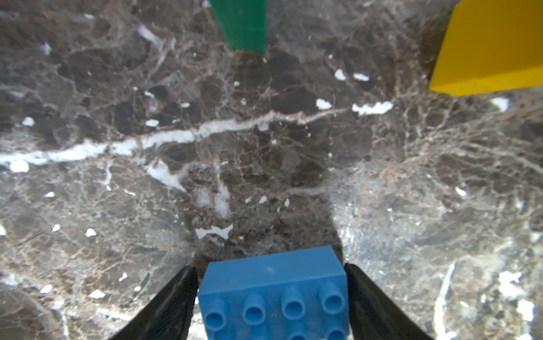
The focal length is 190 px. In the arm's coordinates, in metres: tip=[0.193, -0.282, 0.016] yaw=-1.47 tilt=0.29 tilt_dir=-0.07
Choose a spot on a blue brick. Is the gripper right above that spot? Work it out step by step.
Blue brick: pixel (273, 294)
Where the gripper would land: (266, 272)
Error right in the image ≈ 0.002 m
Error up in the image ≈ 0.004 m
Image right, in the arm's axes = (cos(yaw), sin(yaw)) = (cos(-1.47), sin(-1.47)) = (0.101, -0.995)
Image up, in the arm's axes = (-sin(yaw), cos(yaw)) = (0.995, 0.101)
Move = error right × image right + error up × image up = 0.002 × (0.101, -0.995) + 0.004 × (0.995, 0.101) = (0.004, -0.002) m
Goal = tip + move = (0.193, -0.282) + (0.004, -0.002) = (0.197, -0.284) m
Distance to move = √(0.004² + (-0.002)²) = 0.004 m
Lined up (within 0.02 m)? 0.004 < 0.02, so yes
